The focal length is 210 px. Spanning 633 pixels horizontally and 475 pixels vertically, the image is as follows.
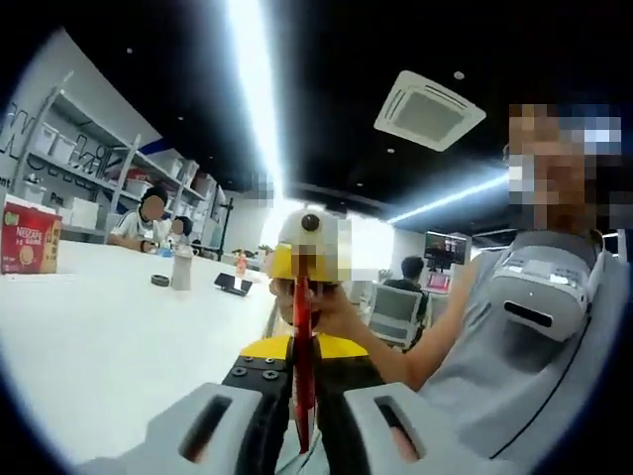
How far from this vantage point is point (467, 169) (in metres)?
2.439

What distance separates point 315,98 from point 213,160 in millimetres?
2851

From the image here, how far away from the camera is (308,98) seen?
1971mm

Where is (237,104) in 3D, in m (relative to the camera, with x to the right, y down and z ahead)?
(-1.007, -1.718, 2.164)

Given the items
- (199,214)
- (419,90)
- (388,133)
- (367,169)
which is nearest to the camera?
(419,90)

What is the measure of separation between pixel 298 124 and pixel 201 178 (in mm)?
2820

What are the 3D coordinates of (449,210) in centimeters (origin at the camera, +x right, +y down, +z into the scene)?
(314.6, -63.9, 421.0)

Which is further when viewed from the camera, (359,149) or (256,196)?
(256,196)

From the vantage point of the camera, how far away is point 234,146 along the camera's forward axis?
3.257m

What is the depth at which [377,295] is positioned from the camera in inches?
73.44

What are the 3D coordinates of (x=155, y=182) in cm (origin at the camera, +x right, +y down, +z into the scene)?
(-277.5, -95.5, 273.0)

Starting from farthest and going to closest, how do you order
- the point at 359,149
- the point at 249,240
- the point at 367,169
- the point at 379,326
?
1. the point at 249,240
2. the point at 367,169
3. the point at 359,149
4. the point at 379,326

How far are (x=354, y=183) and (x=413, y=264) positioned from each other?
2.676 metres

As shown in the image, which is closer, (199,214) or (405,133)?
(405,133)

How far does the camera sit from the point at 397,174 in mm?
3314

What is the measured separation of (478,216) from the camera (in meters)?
4.027

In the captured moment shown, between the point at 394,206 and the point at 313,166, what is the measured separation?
241.9 cm

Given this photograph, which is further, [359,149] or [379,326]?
[359,149]

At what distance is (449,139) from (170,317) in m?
2.693

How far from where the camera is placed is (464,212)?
13.369 ft

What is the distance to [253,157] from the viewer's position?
11.885ft

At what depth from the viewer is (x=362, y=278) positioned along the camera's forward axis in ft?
15.999

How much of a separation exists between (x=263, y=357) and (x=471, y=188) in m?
4.000
